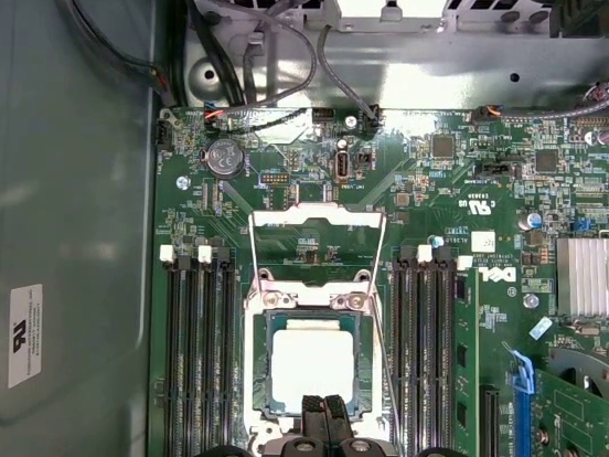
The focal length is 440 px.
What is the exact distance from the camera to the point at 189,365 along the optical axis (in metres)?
0.24

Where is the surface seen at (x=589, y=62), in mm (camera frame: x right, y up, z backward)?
(172, 100, -264)

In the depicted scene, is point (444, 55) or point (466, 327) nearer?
point (466, 327)

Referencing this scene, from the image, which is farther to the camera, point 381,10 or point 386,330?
point 386,330

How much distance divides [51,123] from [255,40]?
0.15 m

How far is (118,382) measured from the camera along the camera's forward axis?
0.21 metres

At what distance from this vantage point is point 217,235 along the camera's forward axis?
0.24 m

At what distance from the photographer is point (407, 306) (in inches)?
9.41

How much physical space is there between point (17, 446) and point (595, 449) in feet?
0.71

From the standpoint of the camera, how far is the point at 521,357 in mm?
226

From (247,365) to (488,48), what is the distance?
0.770 feet

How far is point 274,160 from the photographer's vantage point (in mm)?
247

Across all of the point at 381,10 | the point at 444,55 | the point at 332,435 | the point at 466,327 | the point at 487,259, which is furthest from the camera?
the point at 444,55

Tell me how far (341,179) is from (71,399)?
6.50 inches

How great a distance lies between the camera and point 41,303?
14.4 centimetres

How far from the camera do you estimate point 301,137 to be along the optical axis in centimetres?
24.8

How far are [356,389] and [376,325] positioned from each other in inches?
1.41

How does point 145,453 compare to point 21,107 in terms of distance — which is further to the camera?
point 145,453

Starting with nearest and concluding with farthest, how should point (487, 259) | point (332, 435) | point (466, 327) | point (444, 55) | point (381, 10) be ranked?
point (332, 435) < point (381, 10) < point (466, 327) < point (487, 259) < point (444, 55)

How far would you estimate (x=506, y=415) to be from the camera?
0.779 feet

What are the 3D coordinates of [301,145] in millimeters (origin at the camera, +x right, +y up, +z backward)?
(-2, 47, -248)

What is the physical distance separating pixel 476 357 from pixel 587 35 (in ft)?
0.52

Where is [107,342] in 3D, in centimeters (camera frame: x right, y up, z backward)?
(-9.0, -5.2, -19.6)
